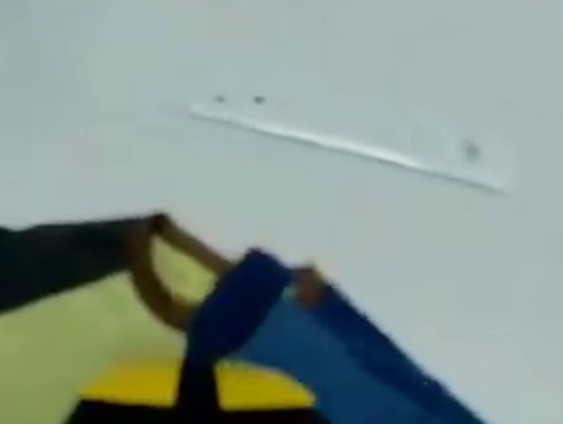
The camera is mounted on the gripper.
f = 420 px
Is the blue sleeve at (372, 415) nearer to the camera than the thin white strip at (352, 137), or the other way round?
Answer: the blue sleeve
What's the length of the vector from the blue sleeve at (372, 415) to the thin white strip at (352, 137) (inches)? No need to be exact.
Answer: 9 in
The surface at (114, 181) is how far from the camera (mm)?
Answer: 335 mm
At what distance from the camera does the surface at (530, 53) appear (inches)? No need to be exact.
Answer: 17 in
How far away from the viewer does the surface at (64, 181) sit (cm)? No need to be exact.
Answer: 34 cm
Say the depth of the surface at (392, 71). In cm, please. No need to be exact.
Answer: 41 cm
